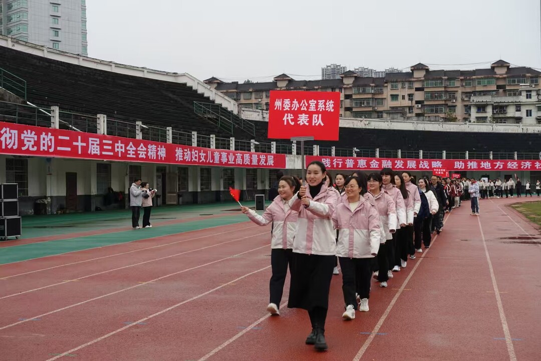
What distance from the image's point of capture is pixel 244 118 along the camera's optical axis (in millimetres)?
49312

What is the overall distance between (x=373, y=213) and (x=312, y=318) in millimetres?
1713

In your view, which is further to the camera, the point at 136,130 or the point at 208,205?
the point at 208,205

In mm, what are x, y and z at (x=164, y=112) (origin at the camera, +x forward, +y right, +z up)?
(37719, -6951, 4416)

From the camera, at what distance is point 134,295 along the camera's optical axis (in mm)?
8281

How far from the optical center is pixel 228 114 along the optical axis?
45.0m

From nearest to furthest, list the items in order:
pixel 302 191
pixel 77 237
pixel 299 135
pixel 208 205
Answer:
pixel 302 191, pixel 77 237, pixel 299 135, pixel 208 205

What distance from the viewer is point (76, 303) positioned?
7.79 metres

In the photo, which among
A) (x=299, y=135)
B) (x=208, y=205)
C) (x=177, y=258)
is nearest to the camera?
(x=177, y=258)

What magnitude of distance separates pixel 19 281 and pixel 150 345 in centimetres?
487

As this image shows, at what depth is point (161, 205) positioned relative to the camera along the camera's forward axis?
34.5m

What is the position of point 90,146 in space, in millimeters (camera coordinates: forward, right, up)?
(23250, -7228, 1351)

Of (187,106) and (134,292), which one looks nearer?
(134,292)

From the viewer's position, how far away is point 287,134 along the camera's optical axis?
2119cm

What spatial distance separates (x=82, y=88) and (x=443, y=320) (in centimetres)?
3190

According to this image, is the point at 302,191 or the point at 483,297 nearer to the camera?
the point at 302,191

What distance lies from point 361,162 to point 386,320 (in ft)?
141

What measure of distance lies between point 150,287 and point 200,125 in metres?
31.1

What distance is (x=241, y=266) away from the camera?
10984mm

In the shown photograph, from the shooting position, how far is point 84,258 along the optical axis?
1231 centimetres

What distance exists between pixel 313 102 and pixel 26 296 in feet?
47.9

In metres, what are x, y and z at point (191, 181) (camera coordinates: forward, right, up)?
(37.31, -5.10, -0.06)

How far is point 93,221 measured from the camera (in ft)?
72.9
